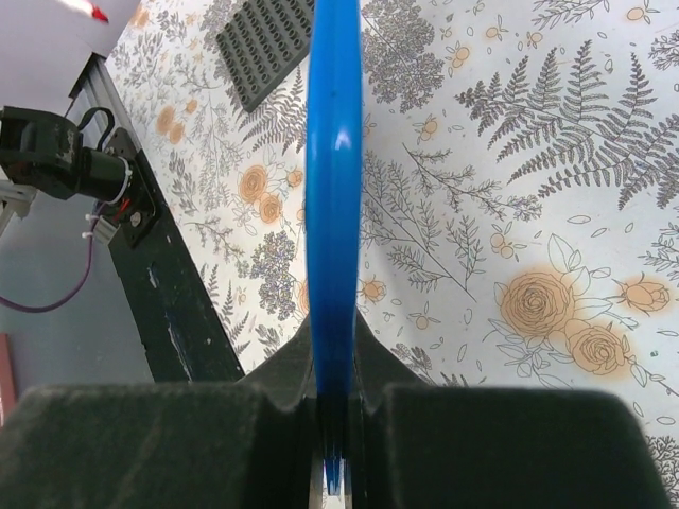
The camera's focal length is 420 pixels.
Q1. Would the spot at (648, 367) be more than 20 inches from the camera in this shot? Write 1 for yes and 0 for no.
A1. 0

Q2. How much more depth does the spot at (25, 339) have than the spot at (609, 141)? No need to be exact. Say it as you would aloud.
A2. seventeen inches

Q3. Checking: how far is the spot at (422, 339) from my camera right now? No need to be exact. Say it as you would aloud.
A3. twelve inches

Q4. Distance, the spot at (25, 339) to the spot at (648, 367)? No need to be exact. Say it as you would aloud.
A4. thirty-three inches

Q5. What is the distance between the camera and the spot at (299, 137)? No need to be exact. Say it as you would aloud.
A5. sixteen inches

